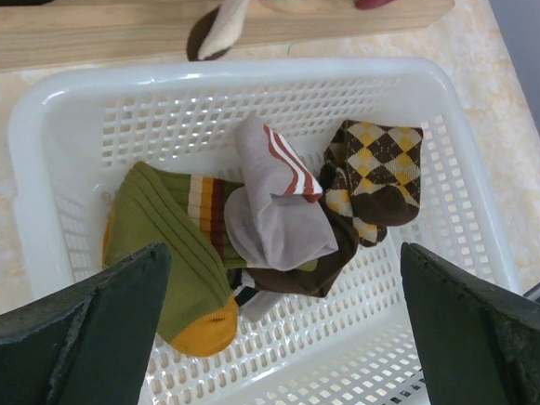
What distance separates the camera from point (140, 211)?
279 millimetres

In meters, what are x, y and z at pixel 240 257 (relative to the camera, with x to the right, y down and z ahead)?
(-0.023, 0.042, 0.308)

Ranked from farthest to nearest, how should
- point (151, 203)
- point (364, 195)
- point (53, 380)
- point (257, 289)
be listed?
point (364, 195) → point (257, 289) → point (151, 203) → point (53, 380)

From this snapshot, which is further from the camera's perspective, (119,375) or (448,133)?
(448,133)

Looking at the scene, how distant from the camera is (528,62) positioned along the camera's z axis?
64.8 cm

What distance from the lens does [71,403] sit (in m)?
0.083

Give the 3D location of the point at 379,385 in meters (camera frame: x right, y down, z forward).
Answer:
(0.083, 0.139, 0.301)

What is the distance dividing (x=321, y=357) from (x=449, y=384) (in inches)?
10.39

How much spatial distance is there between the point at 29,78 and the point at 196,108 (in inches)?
5.30

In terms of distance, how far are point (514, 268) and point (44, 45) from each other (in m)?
0.414

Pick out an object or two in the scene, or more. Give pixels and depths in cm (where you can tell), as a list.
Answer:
- green sock (172, 248)
- grey striped sock (273, 215): 30.0 cm
- argyle sock (379, 169): 36.7 cm

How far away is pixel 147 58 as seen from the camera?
34.1 centimetres

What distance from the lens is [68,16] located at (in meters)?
0.270

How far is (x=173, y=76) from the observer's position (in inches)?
9.38

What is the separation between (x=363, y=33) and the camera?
0.467m

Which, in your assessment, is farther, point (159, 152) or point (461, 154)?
point (461, 154)

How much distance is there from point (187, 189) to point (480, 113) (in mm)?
446

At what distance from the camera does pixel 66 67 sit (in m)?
0.312
